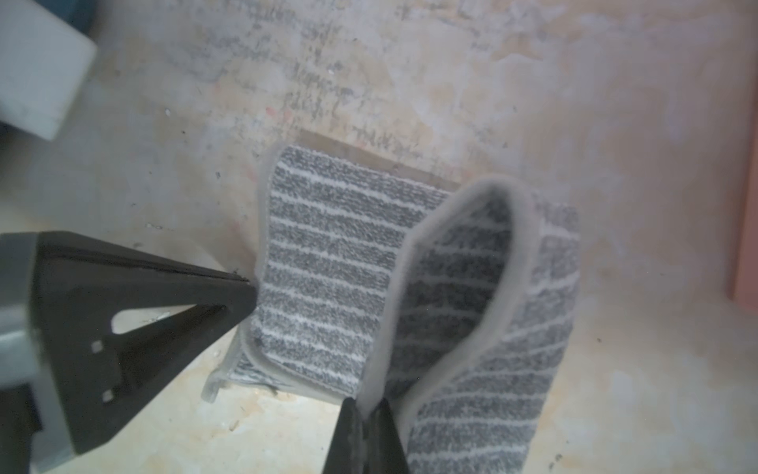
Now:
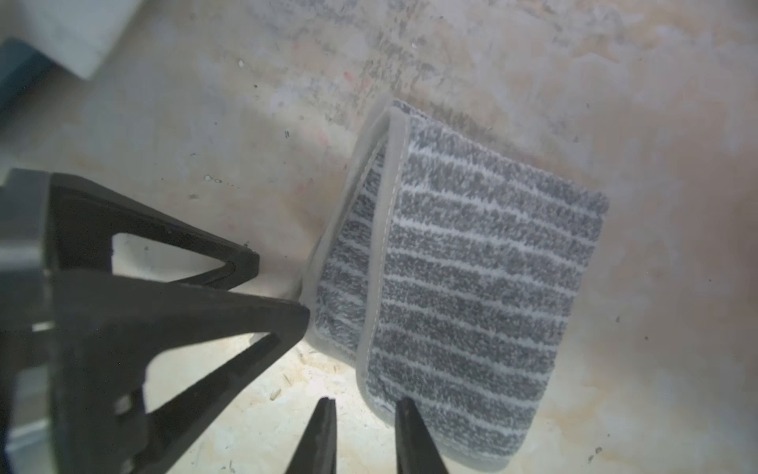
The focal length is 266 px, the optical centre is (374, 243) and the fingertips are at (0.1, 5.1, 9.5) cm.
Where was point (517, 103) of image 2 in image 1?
[441, 115]
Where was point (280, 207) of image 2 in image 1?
[219, 246]
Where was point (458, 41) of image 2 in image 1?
[375, 61]
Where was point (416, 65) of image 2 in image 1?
[335, 91]
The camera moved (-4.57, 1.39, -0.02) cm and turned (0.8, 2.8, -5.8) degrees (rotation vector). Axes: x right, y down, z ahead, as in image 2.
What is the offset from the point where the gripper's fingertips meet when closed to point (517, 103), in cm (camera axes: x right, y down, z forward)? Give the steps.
In image 1: (441, 115)
Lens distortion: small
Without the rotation = (441, 115) rotated by (-0.8, -2.8, 5.8) degrees = (439, 128)
Shift in x = 439 - 517 = -78 px
Pixels from centre = 439 - 374 = 65 px
Depth = (focal length * move right - pixels from centre * move ahead) / shift = (266 * (-4.57) - 65 * (-0.02)) / (-78) = (-1215.62 - (-1.3)) / (-78) = -1214.32 / (-78) = 15.6 cm
Right of the camera: about 8.4 cm
Down from the camera: about -7.7 cm
From the fingertips = (right, down, depth) - fingertips = (8.4, -7.7, 15.6) - (0.1, 5.1, 9.5) = (8.3, -12.8, 6.1) cm
Would the fingertips close on that exact spot? no
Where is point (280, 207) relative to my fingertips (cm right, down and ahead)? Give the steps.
In image 1: (219, 246)
Lens distortion: small
Without the rotation = (219, 246) rotated by (-0.8, -2.8, 5.8) degrees = (201, 233)
Shift in x = 201 - 280 = -79 px
Pixels from centre = 201 - 374 = -173 px
Depth = (focal length * move right - pixels from centre * move ahead) / shift = (266 * (-4.57) - (-173) * (-0.02)) / (-79) = (-1215.62 - 3.46) / (-79) = -1219.08 / (-79) = 15.4 cm
Right of the camera: about -5.5 cm
Down from the camera: about -1.9 cm
From the fingertips = (right, down, depth) - fingertips = (-5.5, -1.9, 15.4) - (0.1, 5.1, 9.5) = (-5.6, -7.0, 5.9) cm
Would the fingertips close on that exact spot? no
